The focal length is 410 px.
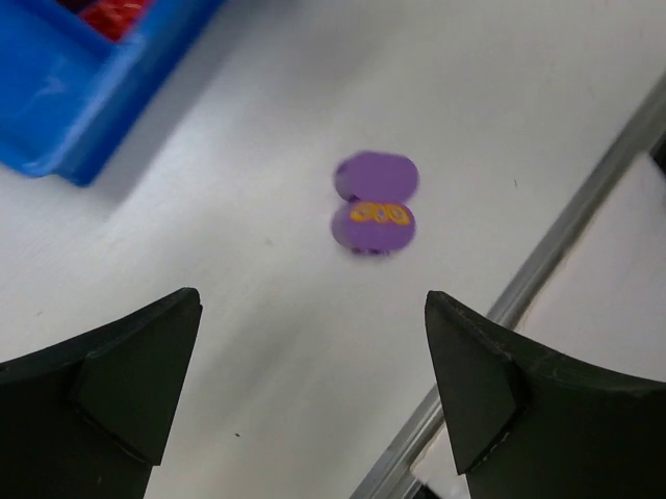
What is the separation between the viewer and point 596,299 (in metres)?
0.42

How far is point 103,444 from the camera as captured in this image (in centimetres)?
8.8

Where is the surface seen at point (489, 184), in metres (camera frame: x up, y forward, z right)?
(0.065, 0.386, 0.156)

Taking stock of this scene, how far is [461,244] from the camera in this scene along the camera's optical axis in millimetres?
380

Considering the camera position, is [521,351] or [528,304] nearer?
[521,351]

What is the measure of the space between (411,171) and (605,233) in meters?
0.25

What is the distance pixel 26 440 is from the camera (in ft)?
0.21

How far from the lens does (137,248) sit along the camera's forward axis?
0.31m

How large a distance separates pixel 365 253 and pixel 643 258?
1.052 ft

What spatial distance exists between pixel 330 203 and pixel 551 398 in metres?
0.29

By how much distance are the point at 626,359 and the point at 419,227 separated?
0.936 ft

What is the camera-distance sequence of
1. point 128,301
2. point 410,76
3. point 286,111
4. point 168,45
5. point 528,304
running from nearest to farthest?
point 168,45
point 128,301
point 286,111
point 410,76
point 528,304

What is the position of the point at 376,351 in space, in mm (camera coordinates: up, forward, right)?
(-87, 361, 45)

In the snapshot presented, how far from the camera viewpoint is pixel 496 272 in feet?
1.29

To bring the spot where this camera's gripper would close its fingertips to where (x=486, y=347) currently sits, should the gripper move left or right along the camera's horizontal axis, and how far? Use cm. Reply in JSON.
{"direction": "right", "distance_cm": 4.2}

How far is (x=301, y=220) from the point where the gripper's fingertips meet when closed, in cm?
19.5

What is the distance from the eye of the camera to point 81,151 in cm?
24.7

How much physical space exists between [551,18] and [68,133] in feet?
1.43

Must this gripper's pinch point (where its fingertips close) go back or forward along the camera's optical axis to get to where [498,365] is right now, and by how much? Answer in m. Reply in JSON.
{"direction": "back", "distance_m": 0.065}

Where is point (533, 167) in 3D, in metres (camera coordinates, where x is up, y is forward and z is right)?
(0.084, 0.399, 0.205)

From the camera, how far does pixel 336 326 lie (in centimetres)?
35.1

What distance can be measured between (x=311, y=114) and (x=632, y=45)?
36.2 cm

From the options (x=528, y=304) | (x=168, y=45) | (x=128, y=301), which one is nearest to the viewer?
(x=168, y=45)

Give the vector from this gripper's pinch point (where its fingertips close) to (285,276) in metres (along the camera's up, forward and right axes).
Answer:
(-0.002, 0.188, -0.027)

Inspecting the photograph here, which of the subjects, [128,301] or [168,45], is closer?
[168,45]

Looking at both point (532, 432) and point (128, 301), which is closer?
point (532, 432)

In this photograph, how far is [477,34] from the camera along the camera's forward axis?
0.38 metres
